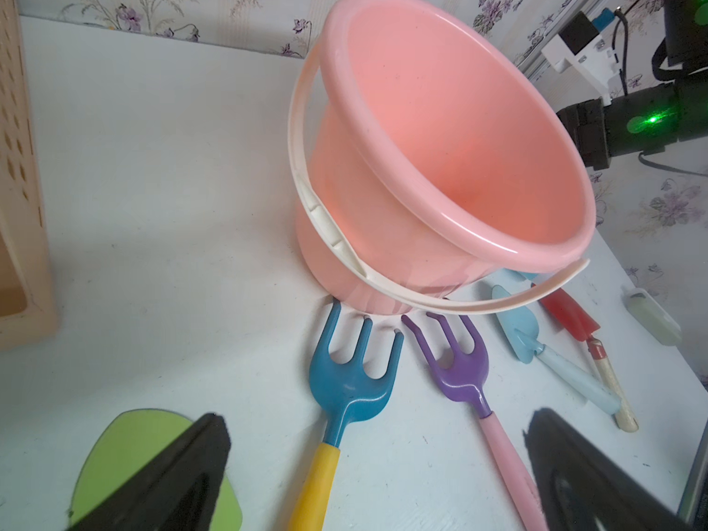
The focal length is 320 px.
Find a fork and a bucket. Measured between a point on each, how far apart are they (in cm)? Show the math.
Fork: pixel (461, 380), depth ~ 30.7 cm
Bucket: pixel (486, 173), depth ~ 31.2 cm
Difference across the image ~ 19.1 cm
Depth difference = 31.2 - 30.7 = 0.5 cm
Straight-line distance = sqrt(difference across the image**2 + depth difference**2) = sqrt(19.1**2 + 0.5**2) = 19.1 cm
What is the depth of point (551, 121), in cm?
26.2
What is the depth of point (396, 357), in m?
0.280
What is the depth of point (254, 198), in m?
0.309
